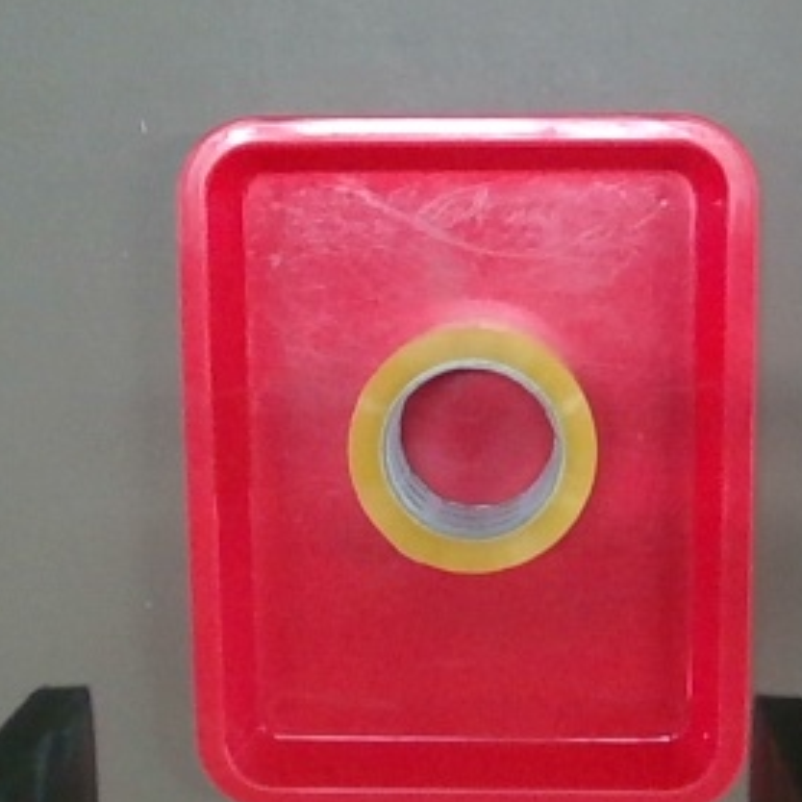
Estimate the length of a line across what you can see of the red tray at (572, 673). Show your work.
Actual span ~ 26.6 cm
Edge pixels: (188, 464), (751, 464)
Span in the image = 751 - 188 = 563 px
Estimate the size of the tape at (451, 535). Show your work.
Actual span ~ 11.2 cm
Edge pixels: (473, 324), (473, 572)
Span in the image = 572 - 324 = 248 px
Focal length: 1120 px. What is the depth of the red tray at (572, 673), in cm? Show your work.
Depth = focal length * actual span / span in the image = 1120 * 26.6 / 563 = 52.9 cm
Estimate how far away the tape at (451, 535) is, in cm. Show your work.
Depth = focal length * actual span / span in the image = 1120 * 11.2 / 248 = 50.6 cm
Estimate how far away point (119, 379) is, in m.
0.552
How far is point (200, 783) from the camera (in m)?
0.572
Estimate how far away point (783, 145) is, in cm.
53.5
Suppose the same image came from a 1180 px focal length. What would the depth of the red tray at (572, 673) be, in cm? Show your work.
Depth = focal length * actual span / span in the image = 1180 * 26.6 / 563 = 55.8 cm
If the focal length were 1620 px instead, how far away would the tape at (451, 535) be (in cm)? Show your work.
Depth = focal length * actual span / span in the image = 1620 * 11.2 / 248 = 73.2 cm
